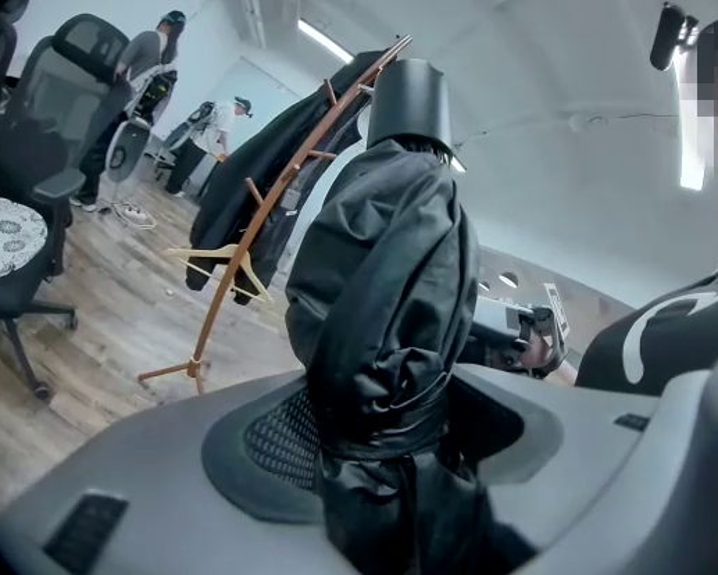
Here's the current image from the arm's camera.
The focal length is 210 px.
Input: Estimate depth: the surface at [340, 363]. Round it. Tell me briefly.
Output: Estimated at 9 centimeters.
Input: How far away from the viewer does the coat rack @ [261, 211] sit? Round it. Tell me briefly.
Output: Looks like 63 centimeters.
Input: Looking at this photo, what's the depth of the surface at [214, 332]? Round it. Tell me briefly.
Output: It's roughly 129 centimeters from the lens.
Input: I need to know: is the surface at [574, 260] over 100 centimeters from the camera?
Output: Yes
Input: How far does the umbrella @ [386, 300] lie from the point of view of this shot? Round it. Tell me briefly.
Output: The depth is 8 centimeters.
Input: Give me the depth of the surface at [540, 99]. Round it. Tell me briefly.
Output: Estimated at 145 centimeters.
Input: the surface at [267, 231] further than 29 centimeters from cam
Output: Yes
Input: From the camera's point of view, which is nearer: the surface at [240, 368] or the surface at [390, 128]? Tell me briefly.
Output: The nearer one is the surface at [390, 128].
